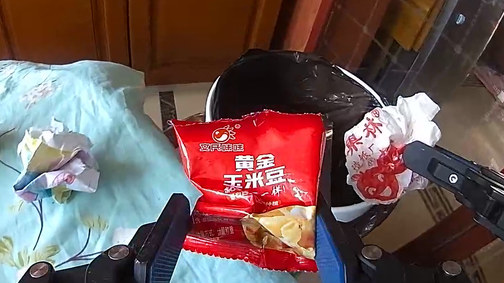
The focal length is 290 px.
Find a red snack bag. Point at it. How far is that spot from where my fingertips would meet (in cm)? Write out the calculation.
Where the fingertips would meet: at (243, 200), depth: about 13.1 cm
Red snack bag: at (254, 168), depth: about 11.7 cm
Ahead = object depth - fingertip depth = 11.7 - 13.1 = -1.4 cm
Right of the fingertips: about 0.4 cm
Down from the fingertips: about -1.7 cm
Distance = sqrt(ahead^2 + right^2 + down^2) = sqrt((-1.4)^2 + 0.4^2 + (-1.7)^2) = 2.2 cm
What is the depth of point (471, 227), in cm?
32.9
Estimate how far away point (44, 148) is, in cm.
16.8
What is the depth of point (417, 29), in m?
0.884
